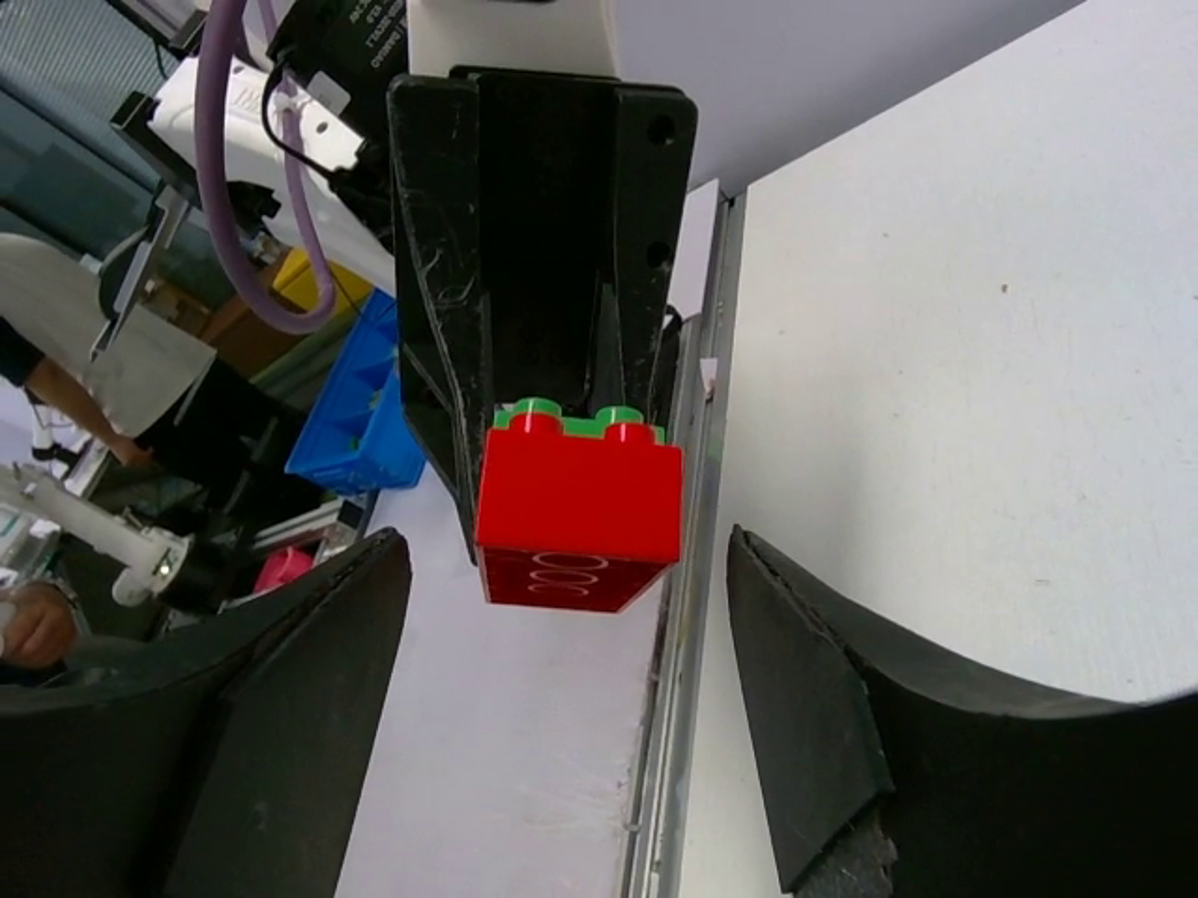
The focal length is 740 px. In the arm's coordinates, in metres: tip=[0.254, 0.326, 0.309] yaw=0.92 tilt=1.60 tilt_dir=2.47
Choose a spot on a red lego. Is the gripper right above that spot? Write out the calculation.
Red lego: at (581, 496)
Spot straight below the gripper: (1002, 842)
Gap right in the image ≈ 0.024 m (measured parallel to the ground, though from here the point appears left of the landing spot)
Gap up in the image ≈ -0.015 m (measured parallel to the ground, though from here the point appears above the landing spot)
Image right, in the arm's axes = (cos(yaw), sin(yaw)) = (cos(0.92), sin(0.92)) = (0.606, 0.796)
Image up, in the arm's axes = (-sin(yaw), cos(yaw)) = (-0.796, 0.606)
Move = gap right · image right + gap up · image up = 0.024 · (0.606, 0.796) + (-0.015) · (-0.796, 0.606) = (0.026, 0.010) m
New position = tip + move = (0.254, 0.326) + (0.026, 0.010) = (0.280, 0.336) m
Distance to move = √(0.026² + 0.010²) = 0.028 m
Lined up (within 0.02 m)? 0.028 ≥ 0.02, so no
